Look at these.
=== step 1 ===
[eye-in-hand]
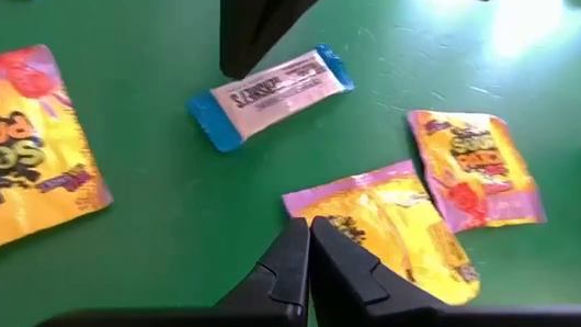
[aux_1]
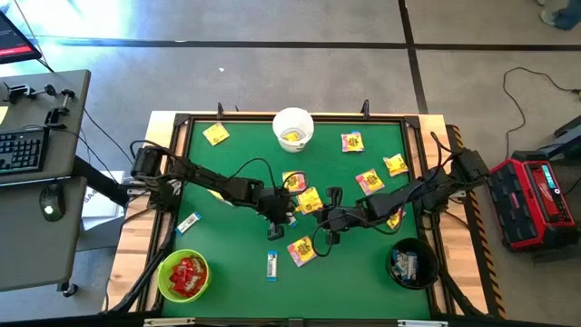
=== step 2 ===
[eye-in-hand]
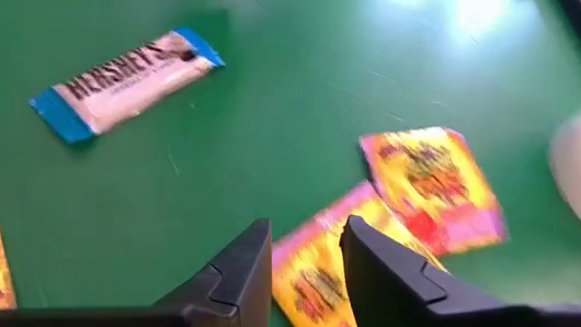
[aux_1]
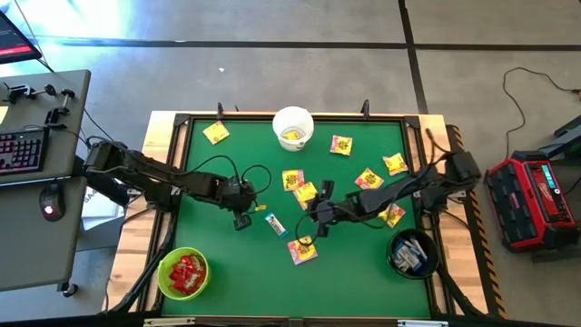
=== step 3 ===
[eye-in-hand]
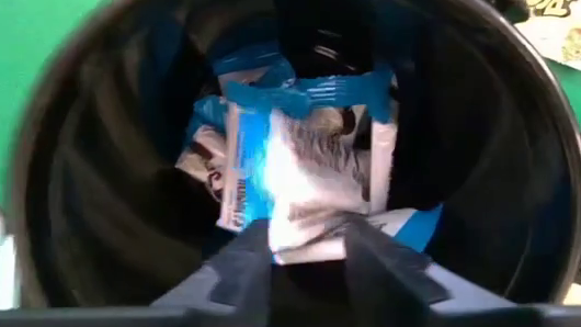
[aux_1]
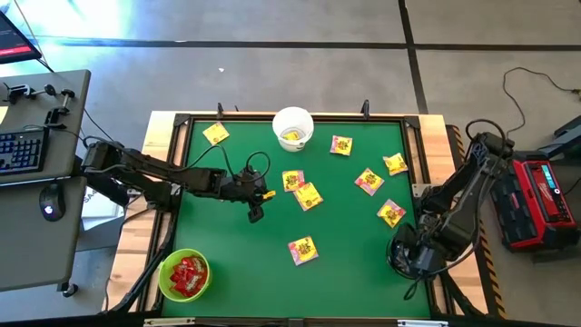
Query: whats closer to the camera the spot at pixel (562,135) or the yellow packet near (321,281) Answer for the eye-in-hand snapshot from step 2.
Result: The yellow packet near (321,281).
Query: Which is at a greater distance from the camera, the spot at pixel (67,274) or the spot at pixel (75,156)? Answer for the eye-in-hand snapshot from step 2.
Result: The spot at pixel (75,156).
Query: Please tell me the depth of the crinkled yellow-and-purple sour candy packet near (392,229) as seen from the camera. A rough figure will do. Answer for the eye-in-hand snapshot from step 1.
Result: 0.18 m.
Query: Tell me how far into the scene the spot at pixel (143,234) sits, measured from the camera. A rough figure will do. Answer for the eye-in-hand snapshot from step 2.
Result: 0.15 m.
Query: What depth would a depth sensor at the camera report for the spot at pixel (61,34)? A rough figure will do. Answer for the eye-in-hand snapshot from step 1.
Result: 0.17 m.
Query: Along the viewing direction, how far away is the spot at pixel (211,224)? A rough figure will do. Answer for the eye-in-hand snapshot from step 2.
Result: 0.16 m.
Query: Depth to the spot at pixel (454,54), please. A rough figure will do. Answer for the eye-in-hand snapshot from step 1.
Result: 0.27 m.
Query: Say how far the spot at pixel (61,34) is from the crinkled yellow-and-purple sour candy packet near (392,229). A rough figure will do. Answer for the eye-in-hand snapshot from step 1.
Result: 0.19 m.
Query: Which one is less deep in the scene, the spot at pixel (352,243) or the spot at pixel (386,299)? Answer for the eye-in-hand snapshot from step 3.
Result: The spot at pixel (386,299).
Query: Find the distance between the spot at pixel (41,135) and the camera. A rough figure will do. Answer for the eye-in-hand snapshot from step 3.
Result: 0.08 m.
